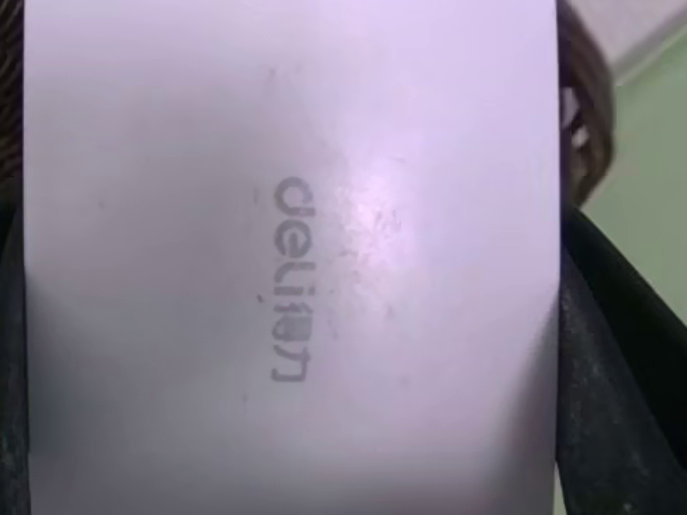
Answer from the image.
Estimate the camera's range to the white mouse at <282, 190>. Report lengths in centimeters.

11.2 centimeters.

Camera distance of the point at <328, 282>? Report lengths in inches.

4.5 inches.

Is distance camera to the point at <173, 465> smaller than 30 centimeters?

Yes.

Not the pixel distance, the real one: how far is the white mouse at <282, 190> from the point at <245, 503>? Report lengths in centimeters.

4.0 centimeters.

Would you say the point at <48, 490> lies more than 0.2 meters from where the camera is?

No.

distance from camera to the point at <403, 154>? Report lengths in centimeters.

11.4 centimeters.

